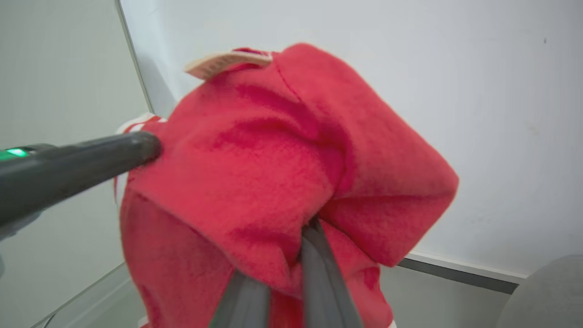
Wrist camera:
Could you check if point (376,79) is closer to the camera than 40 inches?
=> yes
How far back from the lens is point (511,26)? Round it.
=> ~14 inches
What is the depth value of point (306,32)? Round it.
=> ~21 inches
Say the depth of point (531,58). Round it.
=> ~14 inches
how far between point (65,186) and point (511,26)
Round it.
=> ~24 inches
